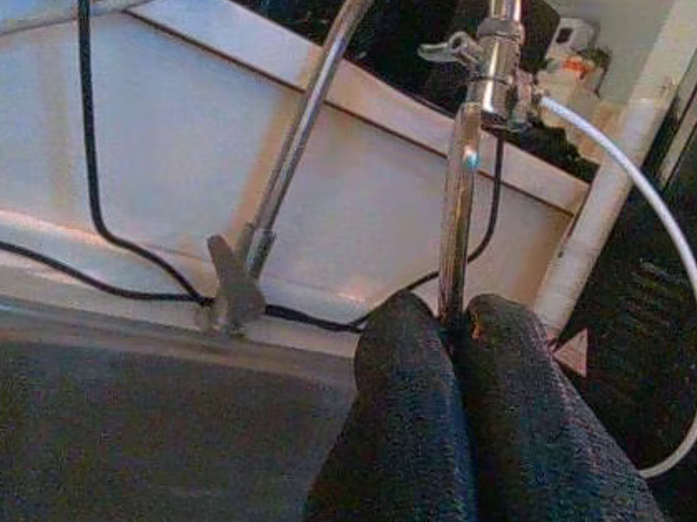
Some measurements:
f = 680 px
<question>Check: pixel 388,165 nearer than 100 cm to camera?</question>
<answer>yes</answer>
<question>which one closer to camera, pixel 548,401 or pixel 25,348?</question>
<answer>pixel 548,401</answer>
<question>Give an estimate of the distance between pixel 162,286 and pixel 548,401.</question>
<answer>49.5 cm</answer>
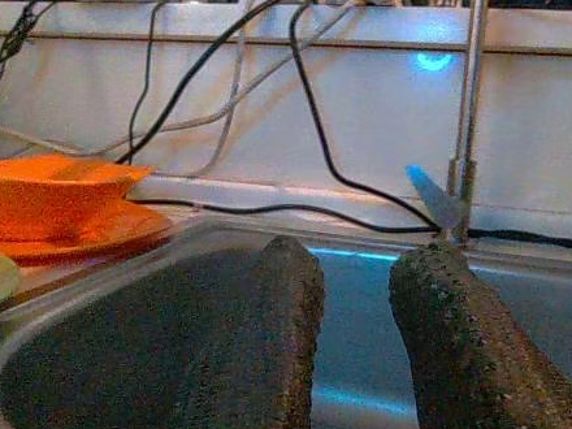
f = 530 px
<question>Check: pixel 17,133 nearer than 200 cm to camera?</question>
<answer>yes</answer>
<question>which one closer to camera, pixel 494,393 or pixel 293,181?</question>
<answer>pixel 494,393</answer>
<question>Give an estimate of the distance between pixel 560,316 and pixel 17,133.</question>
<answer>67.3 cm</answer>
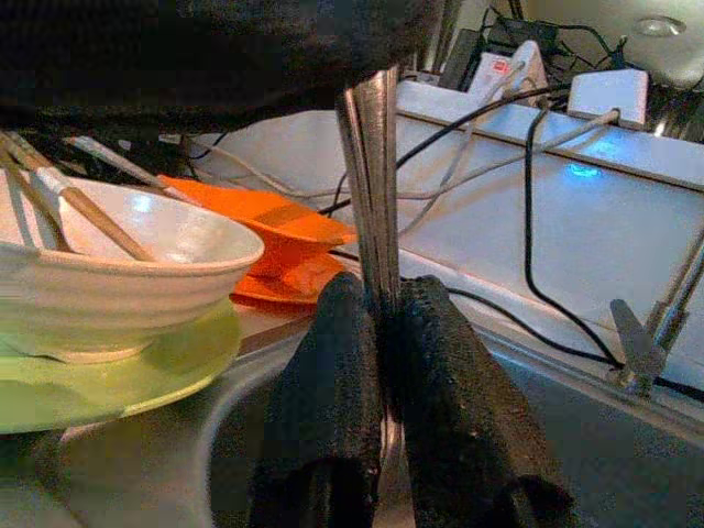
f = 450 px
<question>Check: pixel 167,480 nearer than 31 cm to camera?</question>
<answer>yes</answer>
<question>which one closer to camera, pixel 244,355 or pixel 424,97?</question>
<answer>pixel 244,355</answer>
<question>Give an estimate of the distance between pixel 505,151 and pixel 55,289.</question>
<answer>45.0 cm</answer>
